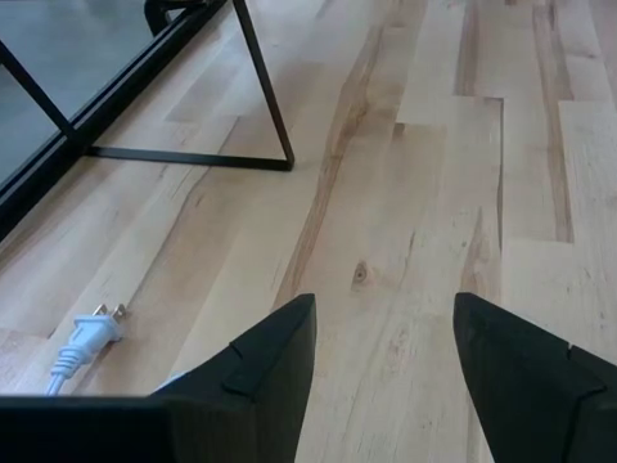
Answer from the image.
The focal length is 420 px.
### Need the closer of the spot at pixel (537, 243) and the spot at pixel (550, 131) to the camera.
A: the spot at pixel (537, 243)
B: the spot at pixel (550, 131)
A: the spot at pixel (537, 243)

### Give the depth of the spot at pixel (374, 76) relative to the camera.
A: 0.837 m
B: 0.398 m
B: 0.398 m

### depth from camera for the spot at pixel (464, 67)
A: 0.604 m
B: 1.503 m
C: 0.953 m
D: 0.383 m
D: 0.383 m

### What distance separates the spot at pixel (545, 131) from the camera?
A: 0.309 m
B: 0.182 m
C: 0.524 m
A: 0.309 m

